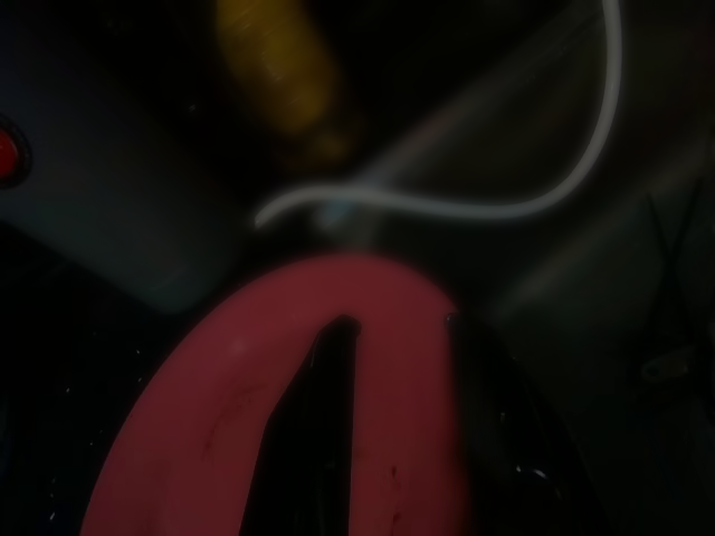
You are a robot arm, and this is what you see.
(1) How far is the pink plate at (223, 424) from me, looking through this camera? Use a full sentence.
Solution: The picture puts the pink plate at (223, 424) at a depth of 24.3 cm.
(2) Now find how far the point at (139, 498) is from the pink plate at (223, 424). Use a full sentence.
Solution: The estimated distance from the point at (139, 498) to the pink plate at (223, 424) is 5.7 cm.
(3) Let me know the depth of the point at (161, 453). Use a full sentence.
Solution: The estimated depth of the point at (161, 453) from the camera is 24.8 cm.
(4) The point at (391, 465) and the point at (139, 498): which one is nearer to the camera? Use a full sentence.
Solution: Between the point at (391, 465) and the point at (139, 498), the one more in the foreground is the point at (391, 465).
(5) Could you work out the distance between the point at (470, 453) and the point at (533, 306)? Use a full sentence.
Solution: In the real scene, the point at (470, 453) and the point at (533, 306) are separated by 39.6 cm, point to point.
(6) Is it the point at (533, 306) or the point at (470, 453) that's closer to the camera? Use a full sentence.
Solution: In this photo, of the point at (533, 306) and the point at (470, 453), the one closer to the camera is the point at (470, 453).
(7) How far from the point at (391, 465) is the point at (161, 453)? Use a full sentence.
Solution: From the point at (161, 453) to the point at (391, 465) it is 16.5 cm.
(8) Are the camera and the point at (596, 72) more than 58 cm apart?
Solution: nope
